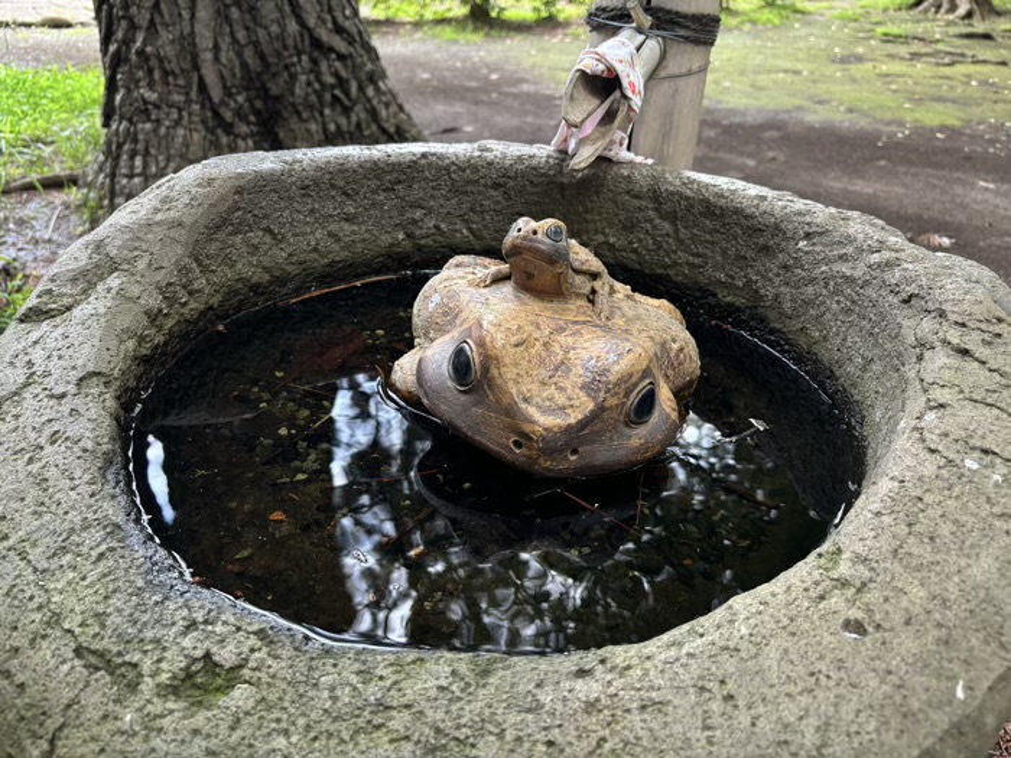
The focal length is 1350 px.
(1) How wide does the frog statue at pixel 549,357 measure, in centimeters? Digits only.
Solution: 18.0
